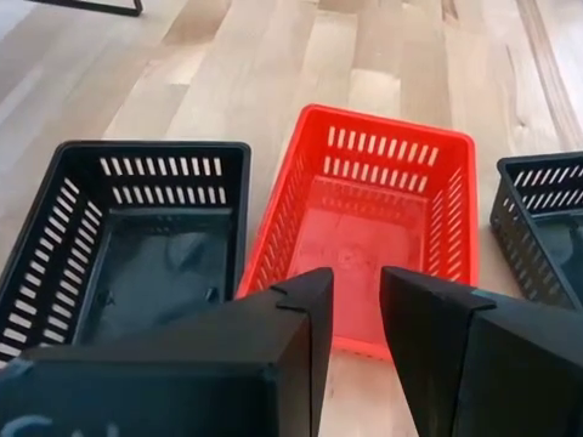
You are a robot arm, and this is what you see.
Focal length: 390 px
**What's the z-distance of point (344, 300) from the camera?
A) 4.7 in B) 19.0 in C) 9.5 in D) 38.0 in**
C) 9.5 in

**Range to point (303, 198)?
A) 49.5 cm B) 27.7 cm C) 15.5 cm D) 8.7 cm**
B) 27.7 cm

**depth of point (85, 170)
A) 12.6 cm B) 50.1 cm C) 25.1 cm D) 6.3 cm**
C) 25.1 cm

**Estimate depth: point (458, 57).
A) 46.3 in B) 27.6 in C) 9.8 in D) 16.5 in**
D) 16.5 in

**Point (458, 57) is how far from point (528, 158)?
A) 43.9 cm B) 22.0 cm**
B) 22.0 cm

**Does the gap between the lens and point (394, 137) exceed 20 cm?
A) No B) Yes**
B) Yes

